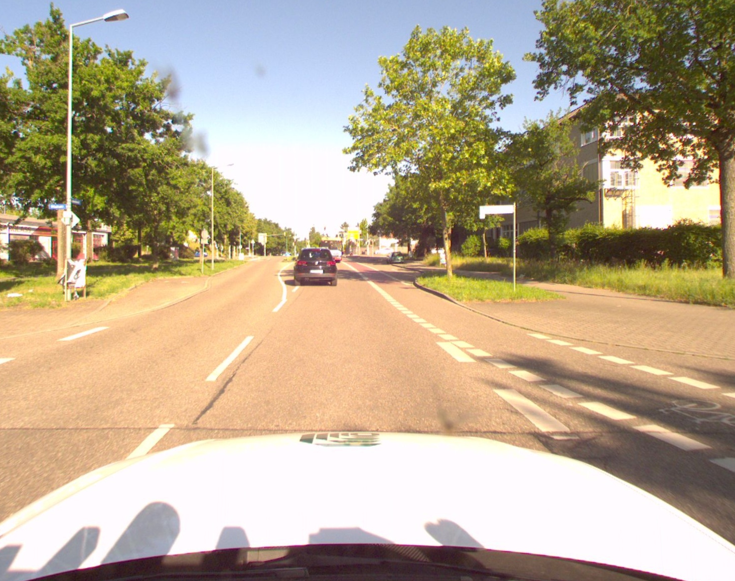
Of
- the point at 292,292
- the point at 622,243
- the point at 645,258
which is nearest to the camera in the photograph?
the point at 292,292

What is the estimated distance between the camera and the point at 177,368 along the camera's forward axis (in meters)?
6.45

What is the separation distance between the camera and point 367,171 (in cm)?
1972

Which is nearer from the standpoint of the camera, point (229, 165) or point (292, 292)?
point (292, 292)

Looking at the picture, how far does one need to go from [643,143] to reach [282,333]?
15148mm

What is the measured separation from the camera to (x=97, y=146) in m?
20.7

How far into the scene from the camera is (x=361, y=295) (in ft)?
54.2

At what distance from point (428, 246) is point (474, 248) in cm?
1736

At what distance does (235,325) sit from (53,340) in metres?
3.29

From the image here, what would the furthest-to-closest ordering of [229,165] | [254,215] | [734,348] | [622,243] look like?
[254,215] > [229,165] > [622,243] > [734,348]

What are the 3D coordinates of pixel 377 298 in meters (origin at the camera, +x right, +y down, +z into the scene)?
(0.25, 0.22, 15.77)

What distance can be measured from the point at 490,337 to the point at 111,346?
21.7ft

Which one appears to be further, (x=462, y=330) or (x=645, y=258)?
(x=645, y=258)

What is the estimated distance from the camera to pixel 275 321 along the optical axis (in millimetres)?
10648

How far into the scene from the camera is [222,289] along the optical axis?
19.8 m

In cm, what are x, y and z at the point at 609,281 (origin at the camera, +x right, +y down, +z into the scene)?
(854, -37, 1809)

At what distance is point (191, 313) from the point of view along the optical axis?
12000 mm

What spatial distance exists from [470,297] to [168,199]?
2238cm

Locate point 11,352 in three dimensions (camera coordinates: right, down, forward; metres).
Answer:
(-5.76, 0.99, 7.56)

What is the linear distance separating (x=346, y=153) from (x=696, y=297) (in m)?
12.5

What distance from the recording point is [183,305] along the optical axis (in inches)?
546

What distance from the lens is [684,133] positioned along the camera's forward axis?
1671cm

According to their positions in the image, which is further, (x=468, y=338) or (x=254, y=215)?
(x=254, y=215)
